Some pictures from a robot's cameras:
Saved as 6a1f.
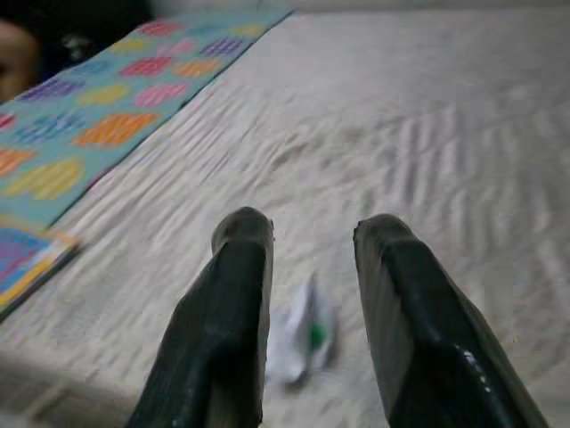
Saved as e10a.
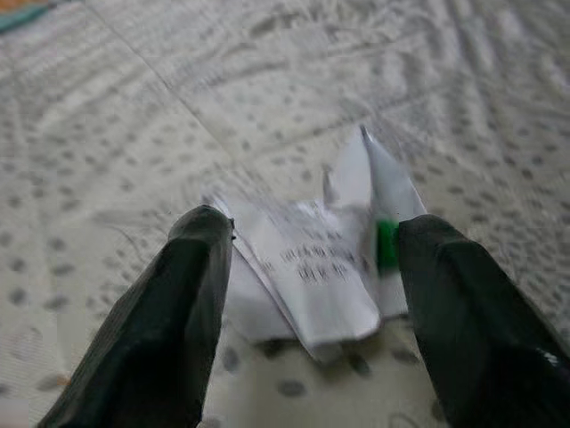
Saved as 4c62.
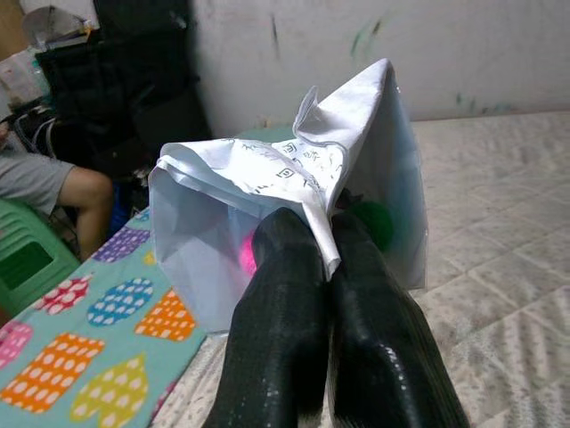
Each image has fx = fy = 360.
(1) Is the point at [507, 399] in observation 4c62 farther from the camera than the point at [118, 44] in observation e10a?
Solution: yes
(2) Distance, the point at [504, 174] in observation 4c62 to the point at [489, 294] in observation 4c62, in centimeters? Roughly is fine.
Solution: 38cm
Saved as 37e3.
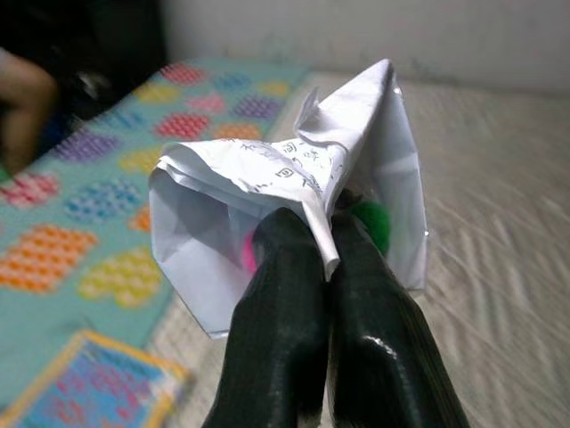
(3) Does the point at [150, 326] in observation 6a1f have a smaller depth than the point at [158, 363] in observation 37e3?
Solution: yes
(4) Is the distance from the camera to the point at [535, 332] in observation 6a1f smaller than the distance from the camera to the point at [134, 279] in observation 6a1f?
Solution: yes
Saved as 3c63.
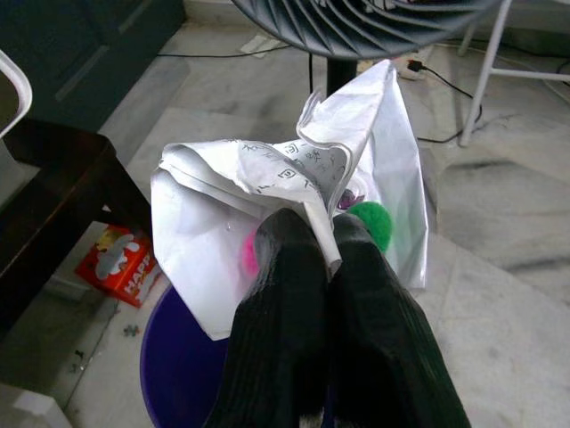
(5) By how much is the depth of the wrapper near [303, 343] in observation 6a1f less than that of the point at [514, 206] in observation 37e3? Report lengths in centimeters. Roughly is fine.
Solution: 42cm
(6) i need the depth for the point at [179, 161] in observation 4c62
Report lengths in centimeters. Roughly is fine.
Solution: 11cm
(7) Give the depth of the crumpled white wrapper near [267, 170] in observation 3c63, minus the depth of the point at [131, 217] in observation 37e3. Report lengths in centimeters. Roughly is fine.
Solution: -59cm
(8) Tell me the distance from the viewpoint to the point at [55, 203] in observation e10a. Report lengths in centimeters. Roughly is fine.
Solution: 18cm
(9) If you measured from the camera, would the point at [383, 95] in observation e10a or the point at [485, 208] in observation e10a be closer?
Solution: the point at [485, 208] in observation e10a
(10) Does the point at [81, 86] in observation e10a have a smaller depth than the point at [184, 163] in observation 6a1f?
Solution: yes
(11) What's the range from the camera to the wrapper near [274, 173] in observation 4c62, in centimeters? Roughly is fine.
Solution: 11cm
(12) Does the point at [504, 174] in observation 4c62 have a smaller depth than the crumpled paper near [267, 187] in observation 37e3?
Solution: no
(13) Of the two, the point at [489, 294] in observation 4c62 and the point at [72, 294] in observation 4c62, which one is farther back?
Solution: the point at [72, 294] in observation 4c62
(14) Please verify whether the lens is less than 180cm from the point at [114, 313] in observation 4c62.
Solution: yes
